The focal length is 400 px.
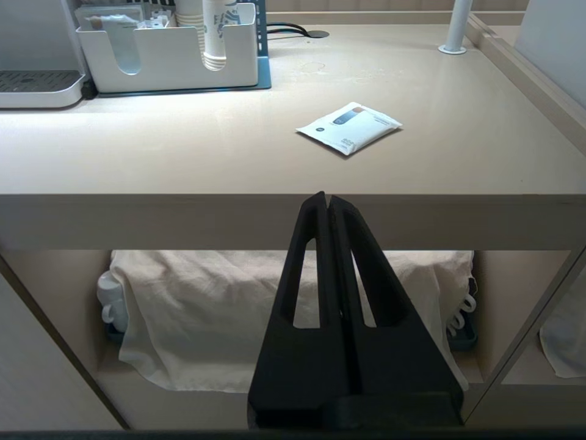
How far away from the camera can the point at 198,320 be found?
2.663 ft

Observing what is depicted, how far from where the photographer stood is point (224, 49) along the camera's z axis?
0.65m

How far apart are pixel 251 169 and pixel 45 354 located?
21.47 inches

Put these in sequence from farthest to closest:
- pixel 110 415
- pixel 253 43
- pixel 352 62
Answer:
pixel 110 415
pixel 352 62
pixel 253 43

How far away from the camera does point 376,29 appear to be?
0.94 m

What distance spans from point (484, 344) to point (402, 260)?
0.820 ft

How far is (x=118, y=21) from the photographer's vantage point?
0.62m

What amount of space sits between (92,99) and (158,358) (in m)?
0.52

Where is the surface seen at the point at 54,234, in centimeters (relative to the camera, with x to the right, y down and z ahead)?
(-31.2, 2.0, 51.7)

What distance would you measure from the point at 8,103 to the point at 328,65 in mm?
552

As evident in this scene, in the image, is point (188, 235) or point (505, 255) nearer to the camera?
point (188, 235)

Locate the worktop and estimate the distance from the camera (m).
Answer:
(207,159), 0.523 m

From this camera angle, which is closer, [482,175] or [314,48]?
[482,175]

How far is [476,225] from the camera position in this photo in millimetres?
492

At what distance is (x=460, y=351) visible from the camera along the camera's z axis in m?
0.83

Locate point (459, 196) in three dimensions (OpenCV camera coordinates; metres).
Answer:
(0.195, -0.027, 0.463)

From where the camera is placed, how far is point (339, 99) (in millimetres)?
655

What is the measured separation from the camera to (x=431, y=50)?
0.83 meters
